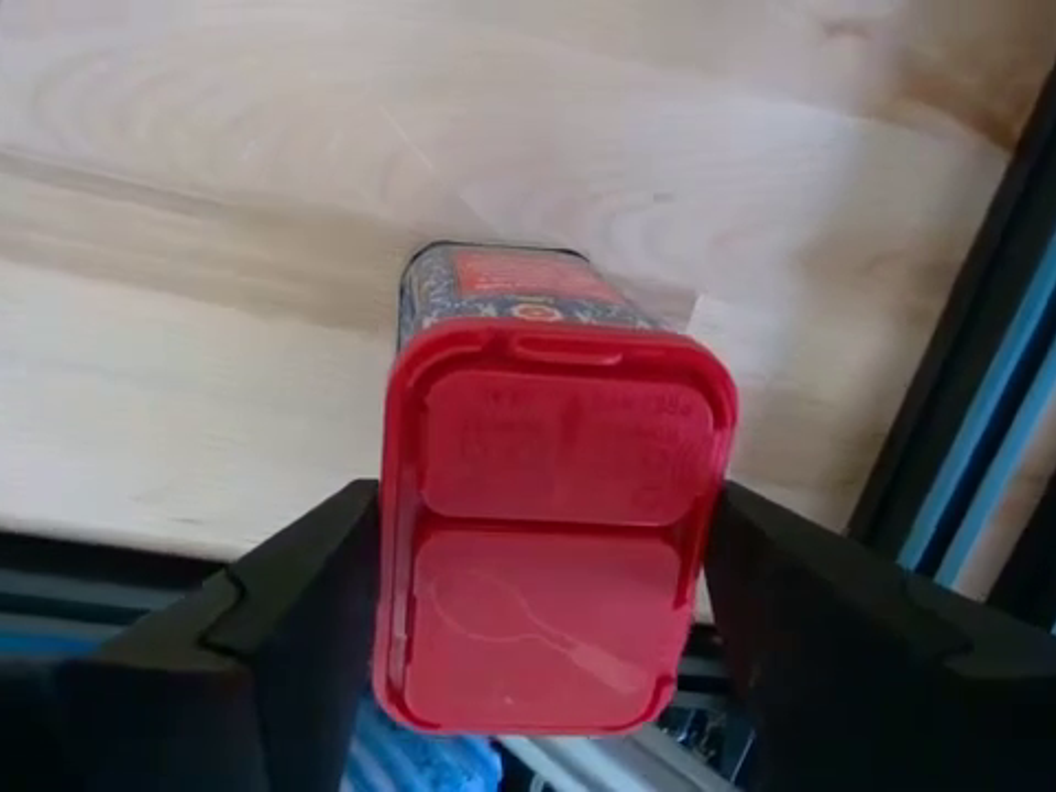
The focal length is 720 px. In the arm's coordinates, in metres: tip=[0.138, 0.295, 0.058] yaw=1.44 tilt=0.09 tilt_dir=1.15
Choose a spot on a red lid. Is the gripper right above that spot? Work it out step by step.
Red lid: at (559, 421)
Going straight down, the gripper lands at: (550, 514)
Offset right in the image ≈ -0.002 m
Offset up in the image ≈ 0.020 m
Image right, in the arm's axes = (cos(yaw), sin(yaw)) = (cos(1.44), sin(1.44)) = (0.130, 0.991)
Image up, in the arm's axes = (-sin(yaw), cos(yaw)) = (-0.991, 0.130)
Move = offset right × image right + offset up × image up = -0.002 × (0.130, 0.991) + 0.020 × (-0.991, 0.130) = (-0.020, 0.001) m
Goal = tip + move = (0.138, 0.295) + (-0.020, 0.001) = (0.118, 0.296) m
Length of the move = √((-0.020)² + 0.001²) = 0.02002 m
Lined up (within 0.02 m)? 0.02002 ≥ 0.02, so no
